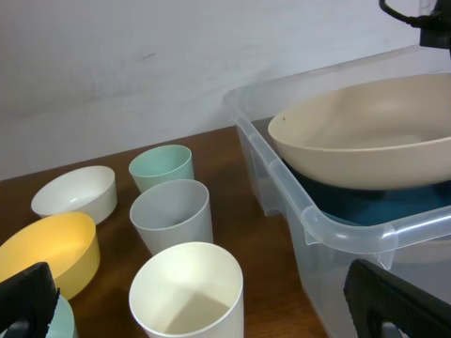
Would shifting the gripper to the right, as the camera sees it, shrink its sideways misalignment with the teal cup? No.
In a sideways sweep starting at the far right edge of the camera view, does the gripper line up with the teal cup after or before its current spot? After.
